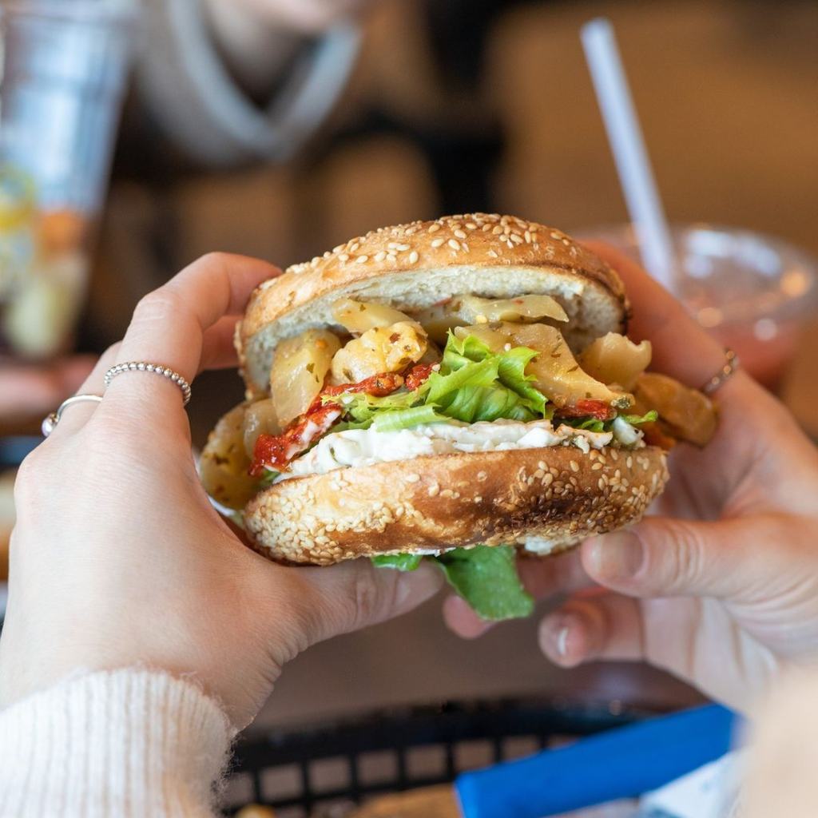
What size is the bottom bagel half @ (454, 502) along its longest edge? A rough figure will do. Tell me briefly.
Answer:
Probably 102 mm.
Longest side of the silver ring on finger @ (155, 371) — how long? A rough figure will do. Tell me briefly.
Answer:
About 19 mm.
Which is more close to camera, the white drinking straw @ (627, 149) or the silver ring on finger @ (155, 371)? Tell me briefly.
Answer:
Going with the silver ring on finger.
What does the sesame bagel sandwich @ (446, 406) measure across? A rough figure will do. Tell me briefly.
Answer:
I'd say 123 mm.
